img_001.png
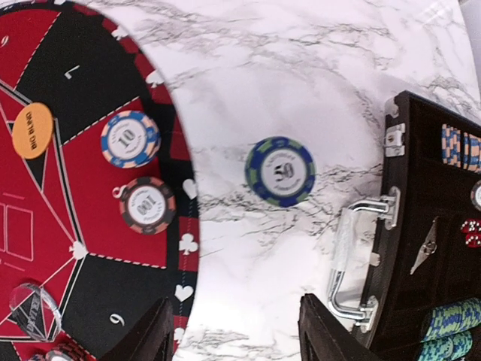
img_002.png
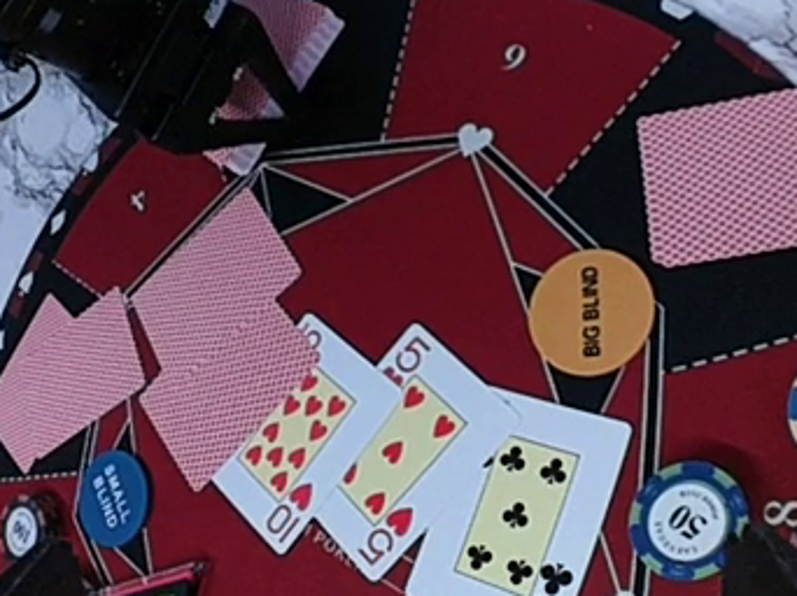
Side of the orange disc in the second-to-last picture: left.
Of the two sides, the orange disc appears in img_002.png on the right.
